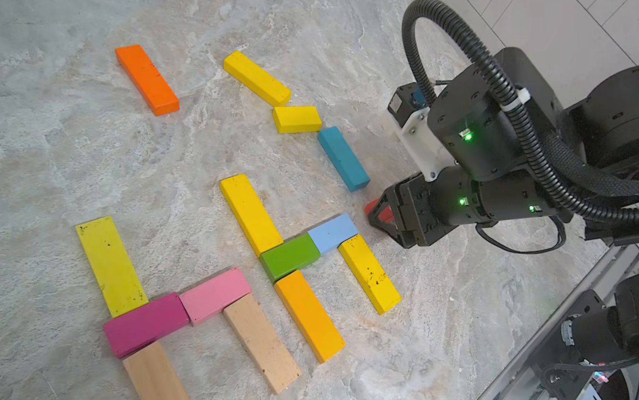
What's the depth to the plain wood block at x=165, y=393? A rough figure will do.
The plain wood block at x=165, y=393 sits about 0.26 metres away.

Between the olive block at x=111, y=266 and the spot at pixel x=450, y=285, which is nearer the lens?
The olive block at x=111, y=266, by the look of it.

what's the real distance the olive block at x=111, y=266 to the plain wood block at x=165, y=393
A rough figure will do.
It's about 0.11 metres.

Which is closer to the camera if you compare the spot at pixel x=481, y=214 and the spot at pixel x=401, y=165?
The spot at pixel x=481, y=214 is nearer the lens.

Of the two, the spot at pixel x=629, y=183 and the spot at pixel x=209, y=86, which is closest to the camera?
Going with the spot at pixel x=629, y=183.

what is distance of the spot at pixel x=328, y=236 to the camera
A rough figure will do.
Maybe 0.38 metres.

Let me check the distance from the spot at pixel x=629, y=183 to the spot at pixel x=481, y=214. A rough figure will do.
0.12 metres or so.

